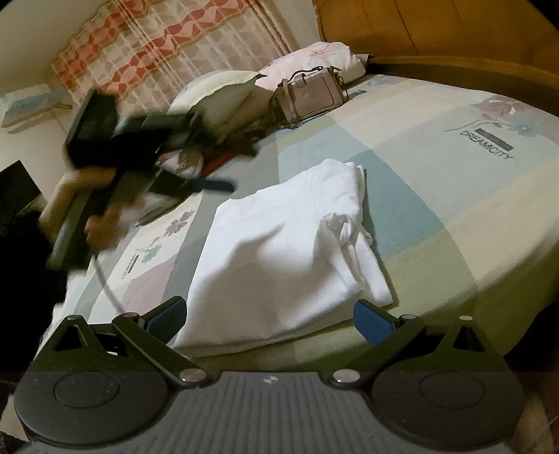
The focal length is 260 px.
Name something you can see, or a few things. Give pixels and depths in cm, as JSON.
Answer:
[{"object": "cloth", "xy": [280, 251], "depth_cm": 31.8}, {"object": "bag", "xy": [310, 94], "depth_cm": 71.1}]

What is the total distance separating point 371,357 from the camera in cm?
6.6

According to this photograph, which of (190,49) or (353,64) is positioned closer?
(353,64)

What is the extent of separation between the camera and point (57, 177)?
1850mm

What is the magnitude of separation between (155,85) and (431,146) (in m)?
2.74

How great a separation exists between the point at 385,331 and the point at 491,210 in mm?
200

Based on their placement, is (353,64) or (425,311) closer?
(425,311)

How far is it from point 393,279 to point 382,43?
0.92m

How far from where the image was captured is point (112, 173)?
20.1 cm

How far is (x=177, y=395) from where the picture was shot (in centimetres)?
5.0

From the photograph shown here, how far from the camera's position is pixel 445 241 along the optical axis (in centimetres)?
19.8

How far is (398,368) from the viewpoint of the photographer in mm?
57

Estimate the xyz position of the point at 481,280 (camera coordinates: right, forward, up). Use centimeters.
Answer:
(17.0, 15.5, -3.3)

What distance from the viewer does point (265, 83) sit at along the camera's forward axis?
0.85m

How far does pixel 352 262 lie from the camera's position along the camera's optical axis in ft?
0.78

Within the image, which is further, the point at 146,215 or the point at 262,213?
the point at 146,215

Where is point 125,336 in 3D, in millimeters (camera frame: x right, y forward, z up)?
(-48, 72, -32)

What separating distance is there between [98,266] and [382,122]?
107.4 centimetres
